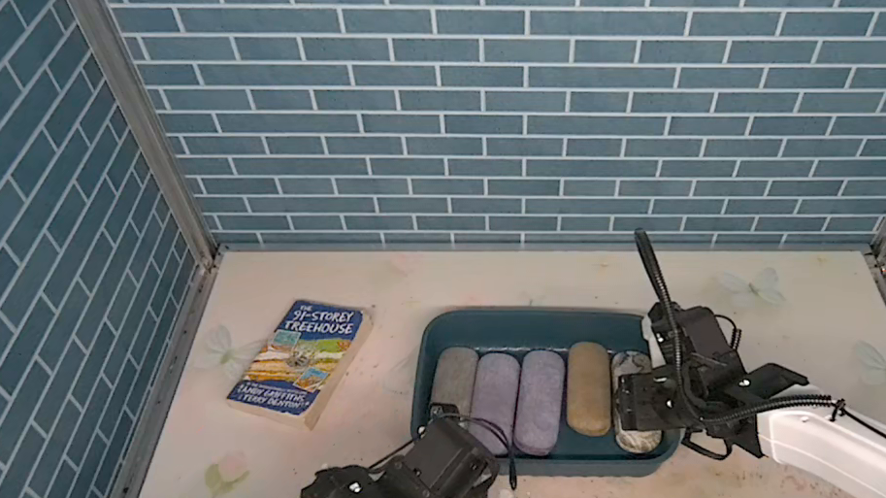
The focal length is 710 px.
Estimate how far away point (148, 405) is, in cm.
109.2
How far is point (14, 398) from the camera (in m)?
0.797
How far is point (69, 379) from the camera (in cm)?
90.2
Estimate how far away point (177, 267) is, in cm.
119.9
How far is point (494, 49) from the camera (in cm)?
98.4
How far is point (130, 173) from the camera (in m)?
1.053
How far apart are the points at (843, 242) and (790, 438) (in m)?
0.791
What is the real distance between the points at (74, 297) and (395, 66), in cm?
51.9
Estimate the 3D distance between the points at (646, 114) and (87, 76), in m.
0.770
